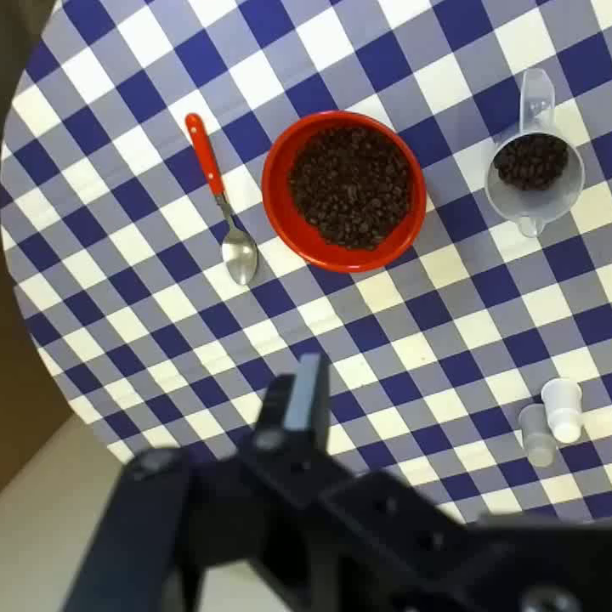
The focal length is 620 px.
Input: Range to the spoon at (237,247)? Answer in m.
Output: 0.703m
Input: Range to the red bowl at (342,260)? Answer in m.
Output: 0.638m
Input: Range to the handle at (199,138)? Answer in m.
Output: 0.646m
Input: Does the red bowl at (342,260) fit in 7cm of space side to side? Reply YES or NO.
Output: NO
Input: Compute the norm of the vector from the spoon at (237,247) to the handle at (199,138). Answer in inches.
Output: 4.9in
